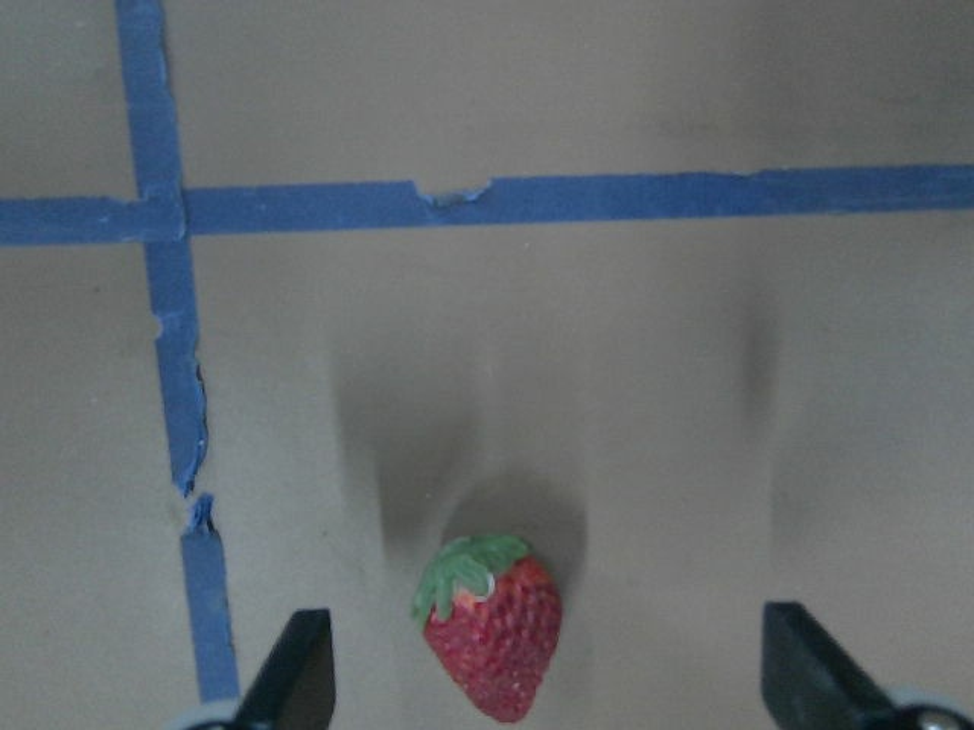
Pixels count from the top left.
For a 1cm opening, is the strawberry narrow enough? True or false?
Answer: false
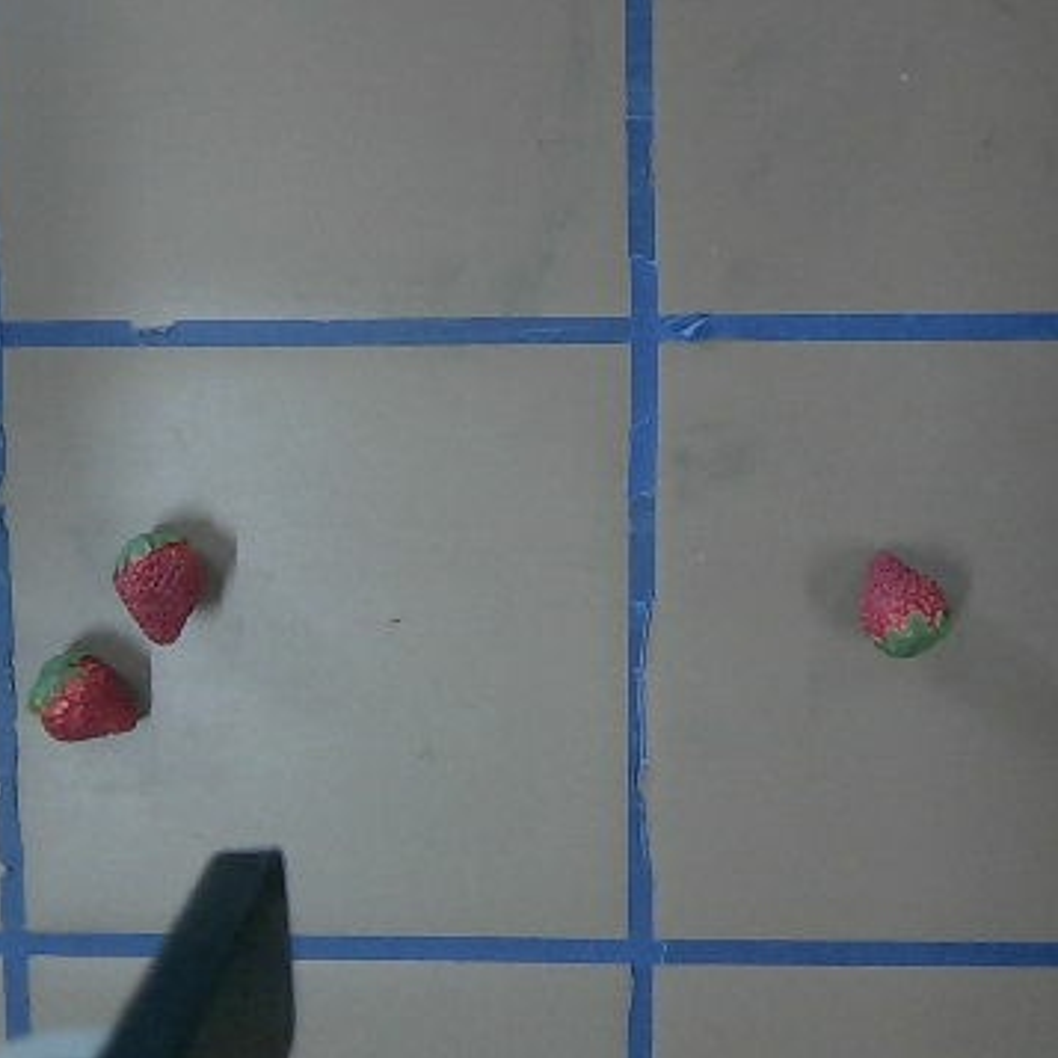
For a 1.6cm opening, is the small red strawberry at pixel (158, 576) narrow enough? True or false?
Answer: false
